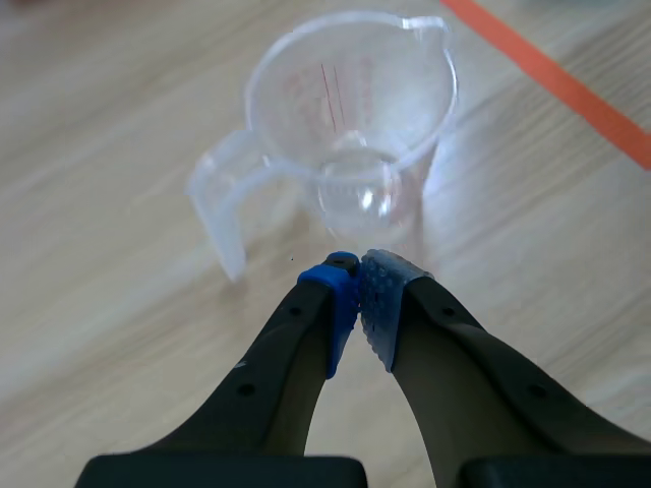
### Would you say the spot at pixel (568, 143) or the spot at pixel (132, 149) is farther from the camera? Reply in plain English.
As for the spot at pixel (568, 143) and the spot at pixel (132, 149), the farther away is the spot at pixel (132, 149).

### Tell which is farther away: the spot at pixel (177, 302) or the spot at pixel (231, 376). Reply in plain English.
Between the spot at pixel (177, 302) and the spot at pixel (231, 376), the object deeper in the scene is the spot at pixel (177, 302).

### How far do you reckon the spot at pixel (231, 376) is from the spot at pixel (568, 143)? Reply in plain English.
Going straight from the spot at pixel (231, 376) to the spot at pixel (568, 143) covers 253 millimetres.

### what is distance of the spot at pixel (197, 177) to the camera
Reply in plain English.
Along the camera's viewing axis, the spot at pixel (197, 177) is 179 millimetres out.

